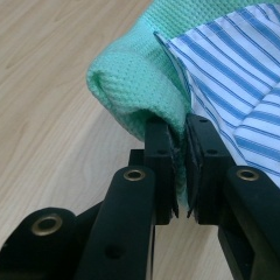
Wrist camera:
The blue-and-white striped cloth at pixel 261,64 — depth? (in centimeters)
12.7 cm

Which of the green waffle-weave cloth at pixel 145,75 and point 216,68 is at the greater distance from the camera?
point 216,68

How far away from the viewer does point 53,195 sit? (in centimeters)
20.1 cm

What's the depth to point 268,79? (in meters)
0.124 m

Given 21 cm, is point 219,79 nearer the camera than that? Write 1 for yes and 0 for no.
1

